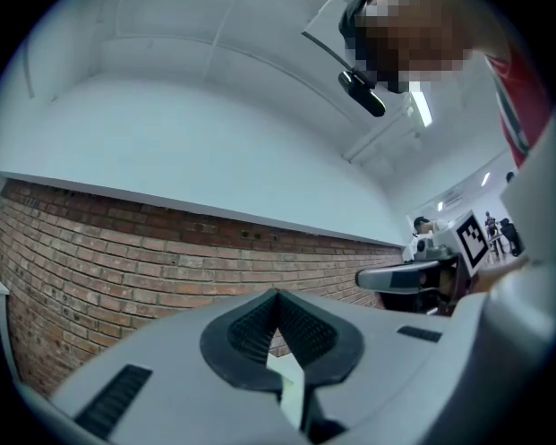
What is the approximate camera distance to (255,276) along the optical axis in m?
0.69

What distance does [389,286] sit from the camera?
0.13 meters

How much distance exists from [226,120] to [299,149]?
2.402 feet

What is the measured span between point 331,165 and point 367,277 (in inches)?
66.32

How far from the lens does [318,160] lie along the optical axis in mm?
1376

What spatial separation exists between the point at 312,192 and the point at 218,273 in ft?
2.81

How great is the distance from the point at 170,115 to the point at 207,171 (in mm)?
619

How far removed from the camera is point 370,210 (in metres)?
1.63

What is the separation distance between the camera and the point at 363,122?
69.73 inches

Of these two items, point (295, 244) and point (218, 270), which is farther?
point (295, 244)

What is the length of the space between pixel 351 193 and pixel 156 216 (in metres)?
1.78

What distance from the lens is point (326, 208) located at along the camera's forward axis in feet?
3.45

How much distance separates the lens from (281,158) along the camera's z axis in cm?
102.7

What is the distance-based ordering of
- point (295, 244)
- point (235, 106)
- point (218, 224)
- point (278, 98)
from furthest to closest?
1. point (278, 98)
2. point (235, 106)
3. point (295, 244)
4. point (218, 224)

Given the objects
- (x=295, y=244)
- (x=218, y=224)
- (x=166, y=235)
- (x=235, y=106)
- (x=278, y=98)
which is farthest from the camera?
(x=278, y=98)

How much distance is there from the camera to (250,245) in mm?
745

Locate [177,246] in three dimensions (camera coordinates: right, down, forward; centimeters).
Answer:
(-47.5, 11.4, 54.8)

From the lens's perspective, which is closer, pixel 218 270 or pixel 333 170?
pixel 218 270

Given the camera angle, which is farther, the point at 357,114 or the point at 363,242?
the point at 357,114

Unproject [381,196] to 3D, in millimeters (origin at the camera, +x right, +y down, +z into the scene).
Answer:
(2157, -544, 2402)

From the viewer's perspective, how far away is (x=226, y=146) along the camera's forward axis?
0.78 meters

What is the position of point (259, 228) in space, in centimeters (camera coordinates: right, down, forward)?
(-11.5, 3.8, 81.9)

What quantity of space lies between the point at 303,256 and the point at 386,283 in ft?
2.61
